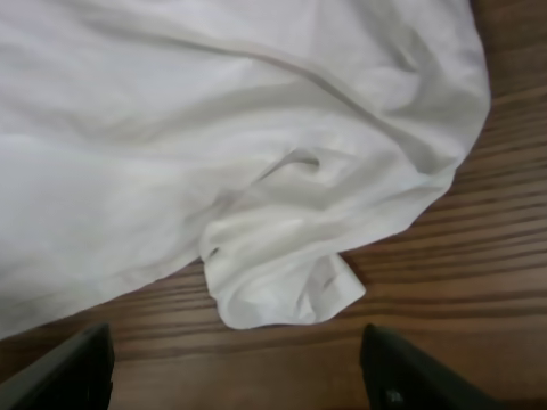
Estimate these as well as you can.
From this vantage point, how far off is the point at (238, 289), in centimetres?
It's about 26.2cm away.
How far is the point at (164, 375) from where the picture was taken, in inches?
Its depth is about 12.4in.
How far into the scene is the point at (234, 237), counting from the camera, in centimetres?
It's 25.3cm away.
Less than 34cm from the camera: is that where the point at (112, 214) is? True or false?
true
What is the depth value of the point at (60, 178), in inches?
About 10.3in from the camera.
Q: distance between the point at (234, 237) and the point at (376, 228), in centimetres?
Roughly 9.3cm.
